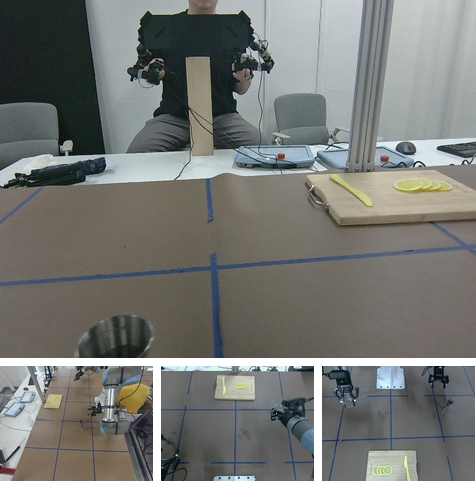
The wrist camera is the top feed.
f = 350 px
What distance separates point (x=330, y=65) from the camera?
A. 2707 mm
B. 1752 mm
A. 2707 mm
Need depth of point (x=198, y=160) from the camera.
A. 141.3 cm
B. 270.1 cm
A. 141.3 cm
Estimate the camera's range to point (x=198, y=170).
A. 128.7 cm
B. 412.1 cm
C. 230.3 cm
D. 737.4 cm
A. 128.7 cm
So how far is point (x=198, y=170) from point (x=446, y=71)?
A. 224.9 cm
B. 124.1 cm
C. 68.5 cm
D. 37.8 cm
A. 224.9 cm
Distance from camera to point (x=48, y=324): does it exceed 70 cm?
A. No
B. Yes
A. No
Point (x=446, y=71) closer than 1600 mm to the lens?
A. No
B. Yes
A. No
